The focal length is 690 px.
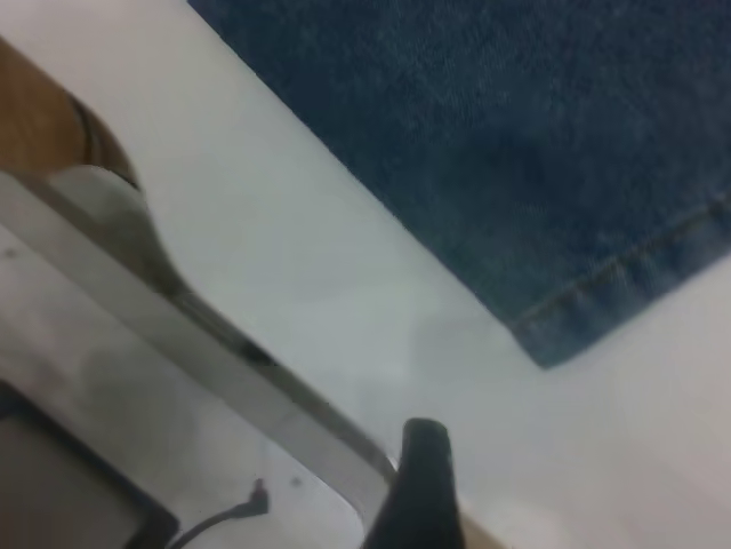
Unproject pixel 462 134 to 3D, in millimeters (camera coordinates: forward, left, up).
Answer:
(227, -33, 48)

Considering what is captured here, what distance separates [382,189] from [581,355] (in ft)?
0.287

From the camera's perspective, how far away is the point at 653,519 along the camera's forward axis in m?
0.237

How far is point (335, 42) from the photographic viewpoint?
0.758ft

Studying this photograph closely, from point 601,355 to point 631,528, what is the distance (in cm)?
6.1

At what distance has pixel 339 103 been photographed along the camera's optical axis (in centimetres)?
23.5

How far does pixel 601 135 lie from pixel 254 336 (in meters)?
0.136

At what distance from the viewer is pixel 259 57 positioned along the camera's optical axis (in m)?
0.239

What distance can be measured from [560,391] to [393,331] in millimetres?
60

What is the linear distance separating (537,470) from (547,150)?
109 mm

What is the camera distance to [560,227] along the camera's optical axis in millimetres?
223

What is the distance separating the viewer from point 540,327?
0.230 meters

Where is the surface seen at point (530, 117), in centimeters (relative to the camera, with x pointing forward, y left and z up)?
(22.2, -5.4, 5.2)

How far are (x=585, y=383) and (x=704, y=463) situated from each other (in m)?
0.047

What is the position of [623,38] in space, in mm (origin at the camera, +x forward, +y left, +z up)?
(214, -81, 74)

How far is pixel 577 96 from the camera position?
0.219 meters

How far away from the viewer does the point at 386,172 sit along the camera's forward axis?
0.769ft

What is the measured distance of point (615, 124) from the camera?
0.218 metres
